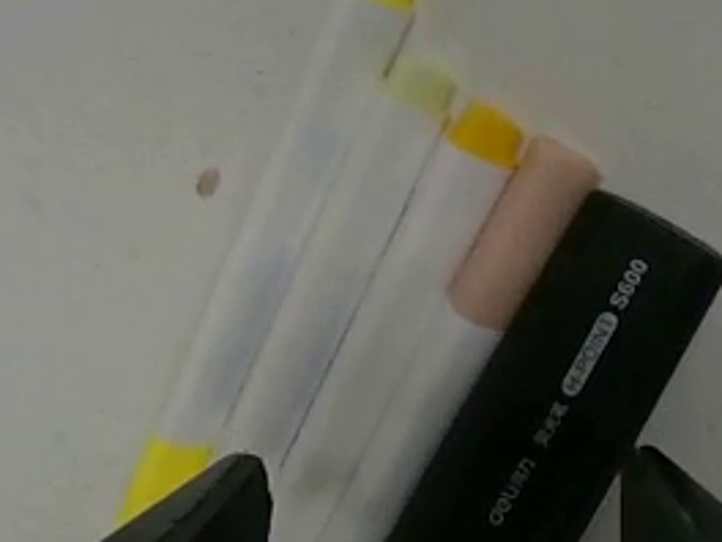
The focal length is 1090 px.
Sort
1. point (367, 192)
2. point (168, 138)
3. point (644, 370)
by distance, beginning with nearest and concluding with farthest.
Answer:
point (644, 370) < point (367, 192) < point (168, 138)

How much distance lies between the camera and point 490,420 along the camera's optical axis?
0.17m

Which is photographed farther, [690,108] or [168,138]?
[168,138]

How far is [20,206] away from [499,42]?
10.1 cm

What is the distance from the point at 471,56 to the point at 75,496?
11.9 cm

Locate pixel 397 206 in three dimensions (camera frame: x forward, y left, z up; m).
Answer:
(0.180, -0.006, 0.010)

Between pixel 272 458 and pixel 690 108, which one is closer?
pixel 690 108

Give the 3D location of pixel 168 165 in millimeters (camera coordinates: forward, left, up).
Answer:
(204, 35, 19)

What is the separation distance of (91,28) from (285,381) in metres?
0.07

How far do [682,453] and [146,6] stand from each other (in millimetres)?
123

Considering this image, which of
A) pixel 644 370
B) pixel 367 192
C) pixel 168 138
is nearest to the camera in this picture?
pixel 644 370

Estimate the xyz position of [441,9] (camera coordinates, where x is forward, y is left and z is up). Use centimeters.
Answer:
(17.9, -1.3, 4.3)

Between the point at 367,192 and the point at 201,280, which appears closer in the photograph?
the point at 367,192

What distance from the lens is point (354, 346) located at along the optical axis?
186mm

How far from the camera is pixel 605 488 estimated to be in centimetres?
17.0

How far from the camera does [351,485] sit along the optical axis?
0.622ft

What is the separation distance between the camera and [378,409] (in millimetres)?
187

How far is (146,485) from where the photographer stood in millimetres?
204

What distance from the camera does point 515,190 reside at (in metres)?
0.17

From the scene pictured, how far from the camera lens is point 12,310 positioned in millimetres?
223

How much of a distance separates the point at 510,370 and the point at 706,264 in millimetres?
35

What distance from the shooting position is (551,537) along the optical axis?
0.551 ft

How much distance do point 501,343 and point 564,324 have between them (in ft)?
0.04
